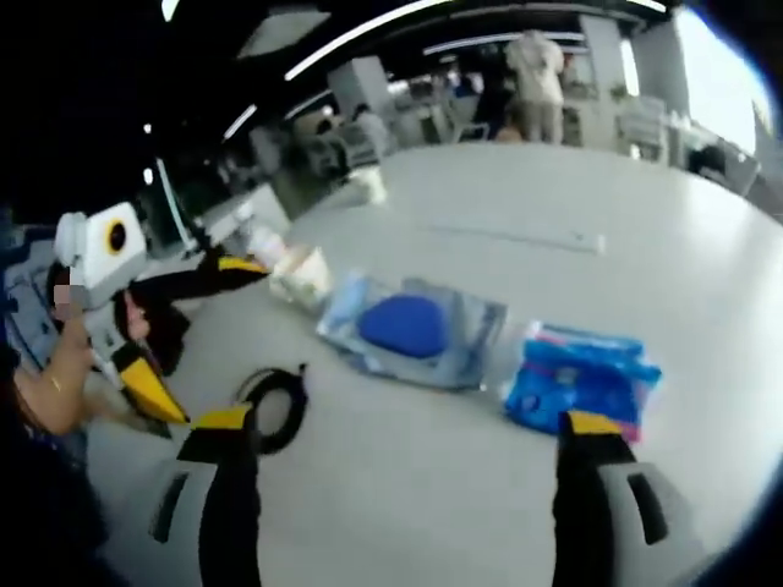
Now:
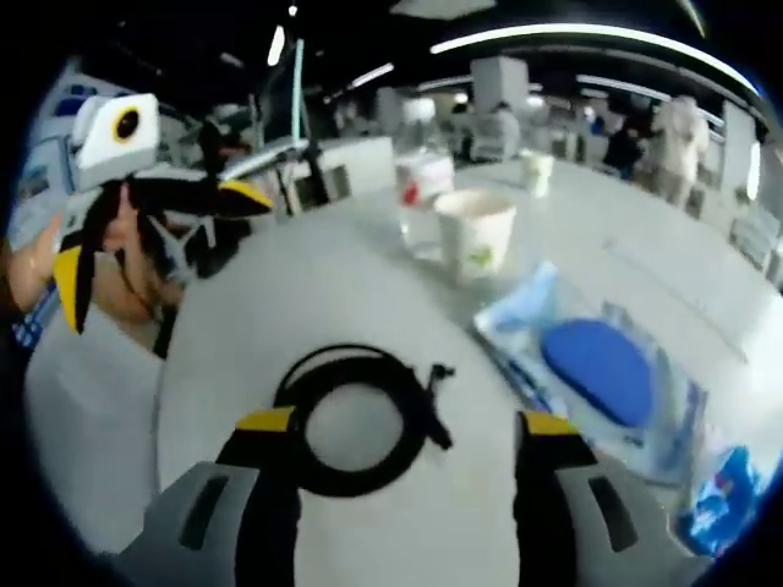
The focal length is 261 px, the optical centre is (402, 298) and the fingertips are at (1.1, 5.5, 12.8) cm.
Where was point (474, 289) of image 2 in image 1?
[318, 309]
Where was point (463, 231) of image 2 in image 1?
[291, 282]
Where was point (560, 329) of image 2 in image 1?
[370, 312]
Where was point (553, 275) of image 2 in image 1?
[360, 278]
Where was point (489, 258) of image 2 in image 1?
[314, 288]
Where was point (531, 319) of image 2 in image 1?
[351, 314]
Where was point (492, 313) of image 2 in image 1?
[325, 322]
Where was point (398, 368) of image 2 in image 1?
[285, 375]
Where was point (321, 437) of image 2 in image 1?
[259, 423]
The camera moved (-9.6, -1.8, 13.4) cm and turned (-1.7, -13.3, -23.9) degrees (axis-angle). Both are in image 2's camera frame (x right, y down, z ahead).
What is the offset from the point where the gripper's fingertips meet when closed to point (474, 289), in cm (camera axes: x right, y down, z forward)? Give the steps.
Same point in image 1: (318, 309)
Lens distortion: too large to triangulate
Estimated depth ~ 24.6 cm
Right of the camera = (x - centre x) * depth / focal length = (474 - 402) * 24.6 / 261 = 6.8 cm
Down from the camera = (y - centre y) * depth / focal length = (289 - 298) * 24.6 / 261 = -0.8 cm
Offset = (right, down, depth) - fingertips = (6.8, -0.8, 24.6) - (1.1, 5.5, 12.8) = (5.7, -6.3, 11.8) cm
Between the fingers? no
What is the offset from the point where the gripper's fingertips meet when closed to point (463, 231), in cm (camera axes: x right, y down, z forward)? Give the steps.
Same point in image 1: (291, 282)
Lens distortion: too large to triangulate
Estimated depth ~ 19.9 cm
Right of the camera ~ 4.8 cm
Down from the camera ~ -5.4 cm
Offset = (right, down, depth) - fingertips = (4.8, -5.4, 19.9) - (1.1, 5.5, 12.8) = (3.7, -10.9, 7.1) cm
Between the fingers? no
